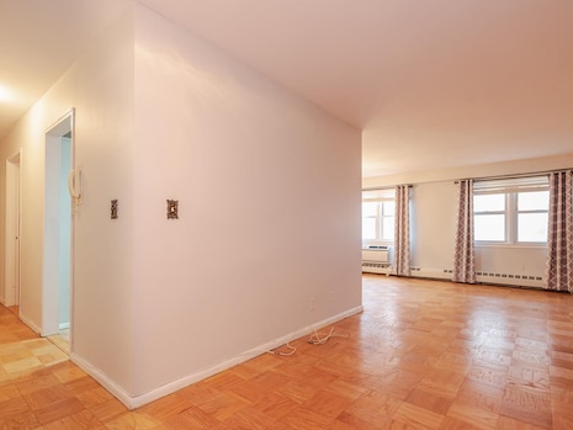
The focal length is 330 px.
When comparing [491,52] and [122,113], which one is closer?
[122,113]

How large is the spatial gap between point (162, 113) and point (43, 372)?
6.83 feet

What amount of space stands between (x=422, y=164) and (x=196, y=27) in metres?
5.81

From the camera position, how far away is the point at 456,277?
715 cm

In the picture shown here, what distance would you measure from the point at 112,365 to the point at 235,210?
1382 millimetres

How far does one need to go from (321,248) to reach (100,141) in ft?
7.77

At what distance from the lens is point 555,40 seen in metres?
2.60

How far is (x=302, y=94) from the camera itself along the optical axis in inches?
131

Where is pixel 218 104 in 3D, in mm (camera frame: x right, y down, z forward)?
(-521, -827, 2446)

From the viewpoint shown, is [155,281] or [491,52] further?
[491,52]

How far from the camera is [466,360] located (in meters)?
2.77

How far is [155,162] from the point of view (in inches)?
78.5

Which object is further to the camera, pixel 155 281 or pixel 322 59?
pixel 322 59

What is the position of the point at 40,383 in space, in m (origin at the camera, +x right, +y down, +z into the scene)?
(-1.70, 1.16, 2.03)

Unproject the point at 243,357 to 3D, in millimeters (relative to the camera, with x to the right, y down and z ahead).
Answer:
(-356, 1151, 2535)

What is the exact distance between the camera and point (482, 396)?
85.1 inches

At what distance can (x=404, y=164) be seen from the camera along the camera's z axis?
22.8 feet

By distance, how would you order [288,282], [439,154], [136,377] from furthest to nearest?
[439,154], [288,282], [136,377]

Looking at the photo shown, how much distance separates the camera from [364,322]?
385 centimetres

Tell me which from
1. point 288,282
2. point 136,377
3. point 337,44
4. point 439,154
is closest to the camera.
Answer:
point 136,377

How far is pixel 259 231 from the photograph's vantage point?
2775mm

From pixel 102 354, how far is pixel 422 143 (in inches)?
201

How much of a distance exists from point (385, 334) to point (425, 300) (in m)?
2.20
